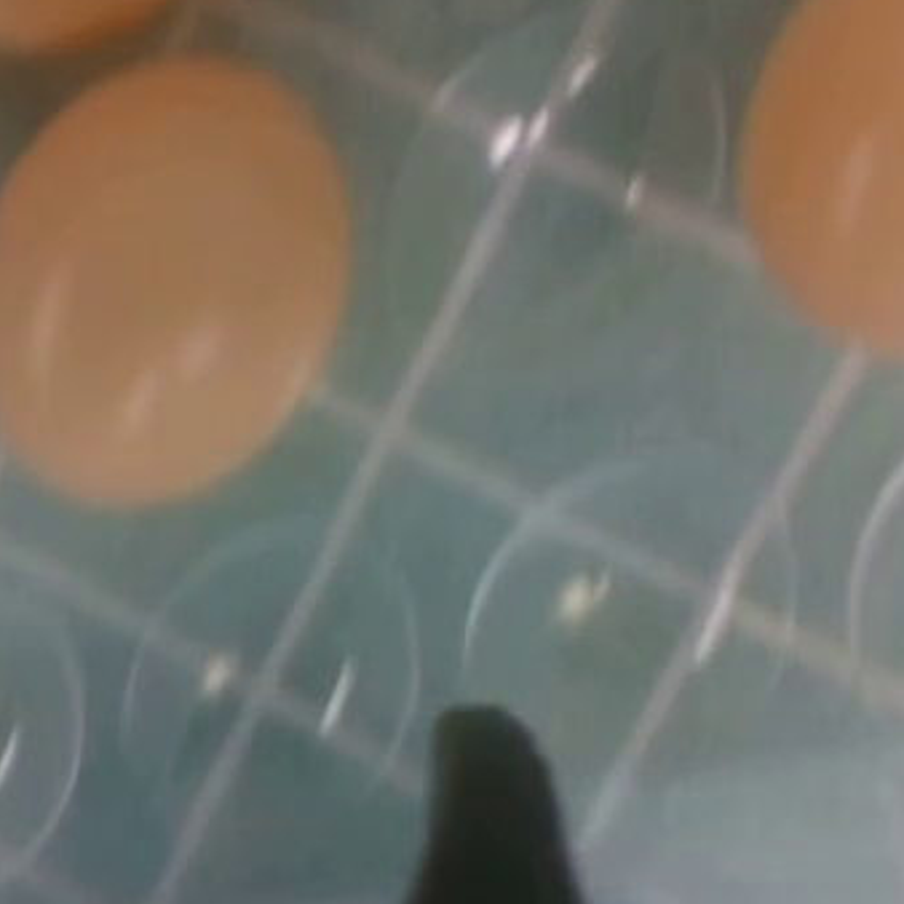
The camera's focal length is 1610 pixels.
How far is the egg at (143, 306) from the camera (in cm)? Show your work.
Physical size ≈ 5.5 cm
Edge pixels: (39, 474), (281, 86)
Size in the image = sqrt((281 - 39)^2 + (474 - 86)^2) = 457 px
Depth = focal length * physical size / size in the image = 1610 * 5.5 / 457 = 19.4 cm
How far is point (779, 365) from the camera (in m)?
0.203
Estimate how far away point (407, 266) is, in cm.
21.1
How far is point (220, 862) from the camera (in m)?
0.231
